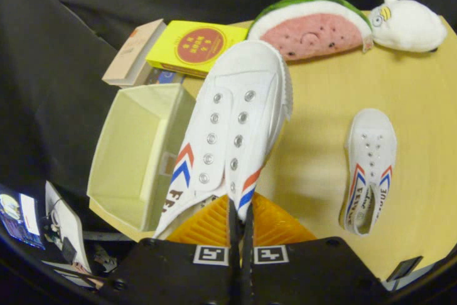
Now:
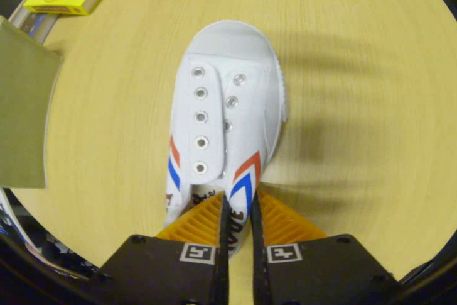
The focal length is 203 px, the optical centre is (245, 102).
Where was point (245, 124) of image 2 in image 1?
[386, 152]
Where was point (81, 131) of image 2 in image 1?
[269, 168]
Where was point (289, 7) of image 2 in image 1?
[387, 90]
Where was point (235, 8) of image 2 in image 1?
[361, 92]
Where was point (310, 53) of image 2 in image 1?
[401, 117]
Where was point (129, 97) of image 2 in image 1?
[314, 145]
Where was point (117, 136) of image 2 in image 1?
[308, 168]
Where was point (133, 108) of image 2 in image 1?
[319, 151]
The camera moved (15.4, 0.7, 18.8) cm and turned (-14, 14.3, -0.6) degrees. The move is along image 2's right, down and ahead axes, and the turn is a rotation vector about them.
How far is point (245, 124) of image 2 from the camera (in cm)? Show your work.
Match in image 1: (386, 152)
Lens distortion: too large to triangulate
Depth by eye ≈ 13.4 cm
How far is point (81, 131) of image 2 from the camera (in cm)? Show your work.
Match in image 1: (269, 168)
Lens distortion: too large to triangulate
Depth by eye ≈ 18.6 cm
